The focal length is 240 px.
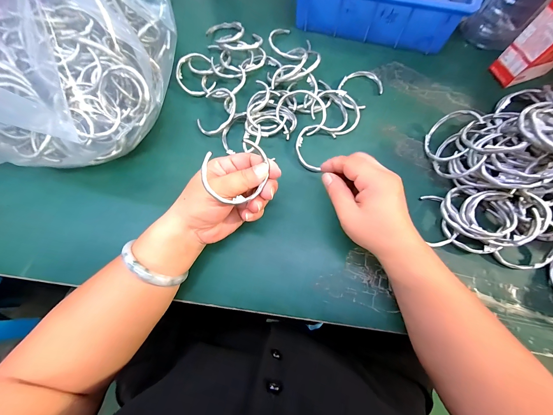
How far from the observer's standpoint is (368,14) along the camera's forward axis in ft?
1.094

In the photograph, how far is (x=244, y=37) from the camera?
1.238 feet

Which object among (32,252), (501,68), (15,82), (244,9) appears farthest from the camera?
(244,9)

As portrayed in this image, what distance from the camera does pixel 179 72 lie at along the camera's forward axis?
0.359 metres

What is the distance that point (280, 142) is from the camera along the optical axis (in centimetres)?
32.8

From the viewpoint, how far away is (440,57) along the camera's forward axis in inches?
14.25

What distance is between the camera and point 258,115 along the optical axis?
334mm

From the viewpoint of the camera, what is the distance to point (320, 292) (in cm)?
27.2

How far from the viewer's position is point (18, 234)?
297 millimetres

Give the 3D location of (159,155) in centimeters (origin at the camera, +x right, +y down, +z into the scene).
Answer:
(-16.3, -7.2, 33.3)

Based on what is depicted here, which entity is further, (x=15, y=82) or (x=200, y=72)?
(x=200, y=72)

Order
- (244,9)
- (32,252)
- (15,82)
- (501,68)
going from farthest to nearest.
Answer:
(244,9)
(501,68)
(32,252)
(15,82)

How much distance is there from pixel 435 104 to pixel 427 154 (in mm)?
85

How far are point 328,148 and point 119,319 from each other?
1.006ft

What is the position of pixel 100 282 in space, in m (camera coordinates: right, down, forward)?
(-0.168, 0.072, 0.230)

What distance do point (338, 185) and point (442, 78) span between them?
26.7cm

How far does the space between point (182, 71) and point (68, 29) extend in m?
0.131

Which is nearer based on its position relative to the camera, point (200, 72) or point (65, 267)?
point (65, 267)

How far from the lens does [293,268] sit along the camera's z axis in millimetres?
280

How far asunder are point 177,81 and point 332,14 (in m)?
0.246

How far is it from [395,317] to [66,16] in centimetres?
51.2

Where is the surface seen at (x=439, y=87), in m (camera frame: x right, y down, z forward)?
(0.234, -0.173, 0.345)

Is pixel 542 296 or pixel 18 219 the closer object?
pixel 542 296
